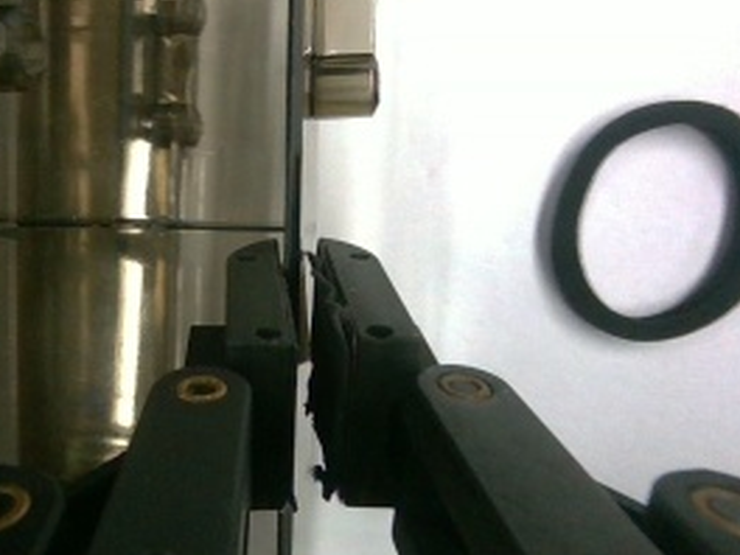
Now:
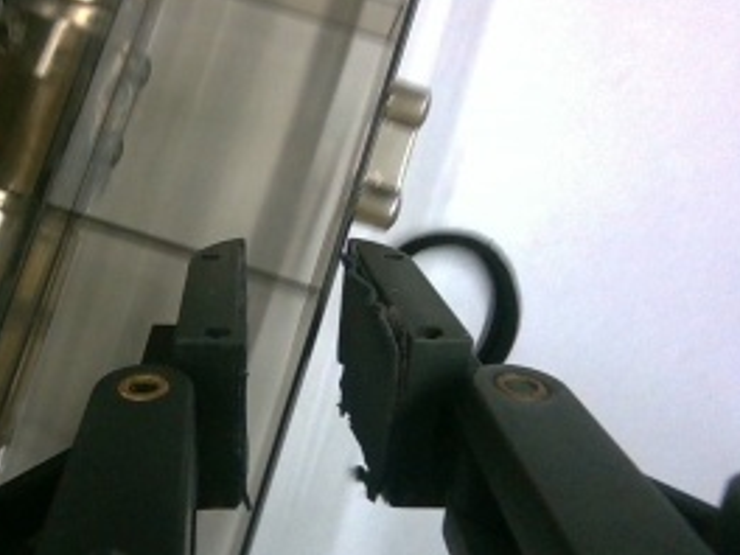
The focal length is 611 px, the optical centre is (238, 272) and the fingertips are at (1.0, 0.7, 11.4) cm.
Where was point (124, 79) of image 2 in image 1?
[172, 32]
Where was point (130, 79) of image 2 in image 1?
[180, 29]
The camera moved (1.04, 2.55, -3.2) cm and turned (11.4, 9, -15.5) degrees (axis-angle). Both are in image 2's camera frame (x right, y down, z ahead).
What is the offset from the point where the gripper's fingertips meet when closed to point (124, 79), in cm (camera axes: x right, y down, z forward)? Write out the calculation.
Same point in image 1: (172, 32)
Lens distortion: small
With the camera's turn undone = (172, 32) rotated by (-11.4, -9, 15.5) degrees = (129, 138)
Parallax in y = 138 - 79 = 59 px
Pixels from centre = 138 - 272 = -134 px
Depth = (focal length * move down - pixels from centre * move ahead) / parallax = (611 * 2.55 - (-134) * (-3.2)) / 59 = (1558.05 - 428.8) / 59 = 1129.25 / 59 = 19.1 cm
Right of the camera = (x - centre x) * depth / focal length = (124 - 238) * 19.1 / 611 = -3.6 cm
Down from the camera = (y - centre y) * depth / focal length = (79 - 272) * 19.1 / 611 = -6.0 cm
Offset = (right, down, depth) - fingertips = (-3.6, -6.0, 19.1) - (1.0, 0.7, 11.4) = (-4.6, -6.7, 7.7) cm
Between the fingers? no
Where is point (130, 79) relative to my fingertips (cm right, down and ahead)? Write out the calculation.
Same point in image 1: (180, 29)
Lens distortion: small
With the camera's turn undone = (180, 29) rotated by (-11.4, -9, 15.5) degrees = (137, 138)
Parallax in y = 138 - 79 = 59 px
Pixels from centre = 138 - 272 = -134 px
Depth = (focal length * move down - pixels from centre * move ahead) / parallax = (611 * 2.55 - (-134) * (-3.2)) / 59 = (1558.05 - 428.8) / 59 = 1129.25 / 59 = 19.1 cm
Right of the camera = (x - centre x) * depth / focal length = (130 - 238) * 19.1 / 611 = -3.4 cm
Down from the camera = (y - centre y) * depth / focal length = (79 - 272) * 19.1 / 611 = -6.0 cm
Offset = (right, down, depth) - fingertips = (-3.4, -6.0, 19.1) - (1.0, 0.7, 11.4) = (-4.4, -6.7, 7.7) cm
Between the fingers? no
